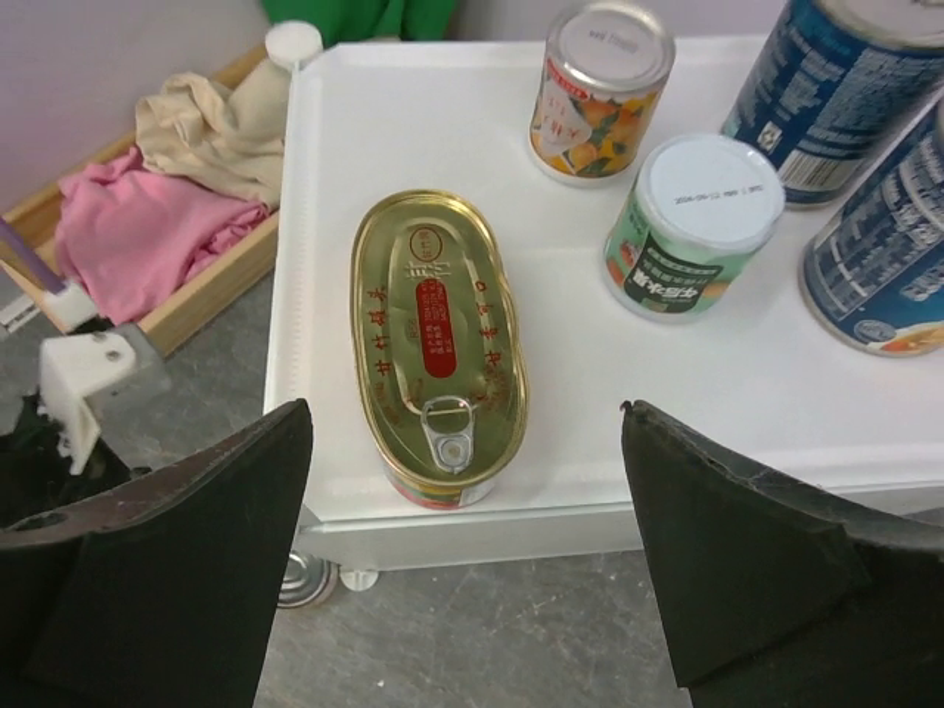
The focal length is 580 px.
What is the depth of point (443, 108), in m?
0.353
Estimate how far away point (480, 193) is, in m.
0.330
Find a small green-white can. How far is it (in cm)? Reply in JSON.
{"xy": [702, 207], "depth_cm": 24.9}
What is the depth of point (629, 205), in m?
0.267
